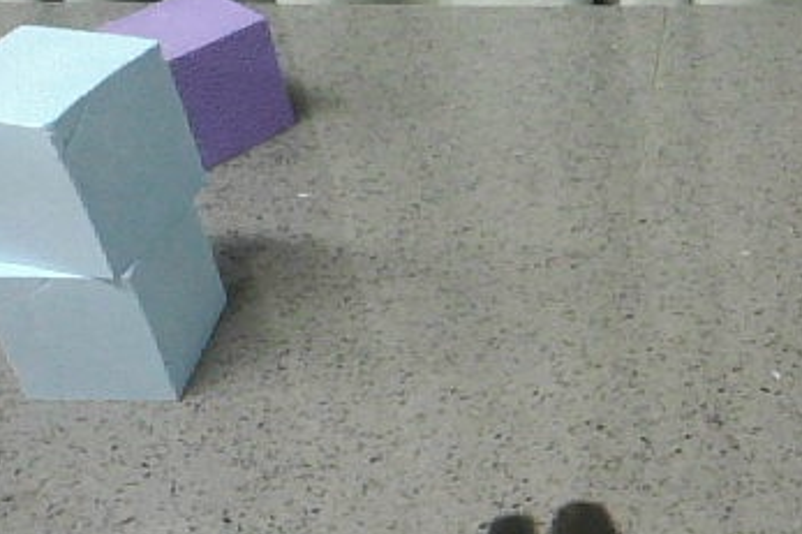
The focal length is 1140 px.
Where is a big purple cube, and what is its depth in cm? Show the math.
Position in the image: (216, 40)
Edge pixels: (166, 0), (268, 137)
Size in pixels = sqrt((268 - 166)^2 + (137 - 0)^2) = 171 px
True size ≈ 8.1 cm
Distance from the camera = focal length * true size / size in pixels = 1140 * 8.1 / 171 = 54.0 cm
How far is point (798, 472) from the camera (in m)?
0.380
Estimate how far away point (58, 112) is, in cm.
35.5
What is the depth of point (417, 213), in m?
0.513
